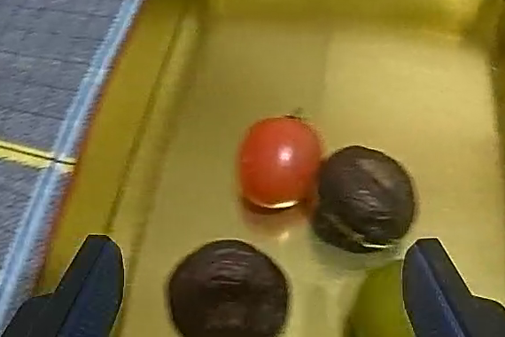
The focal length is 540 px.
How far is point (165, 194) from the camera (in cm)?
21.2
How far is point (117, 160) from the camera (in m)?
0.20
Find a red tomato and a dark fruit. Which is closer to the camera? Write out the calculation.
Red tomato: pixel (280, 157), depth ≈ 19.1 cm
Dark fruit: pixel (225, 288), depth ≈ 16.0 cm
Comparison: 16.0 < 19.1
Closer: dark fruit
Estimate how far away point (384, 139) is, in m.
0.23
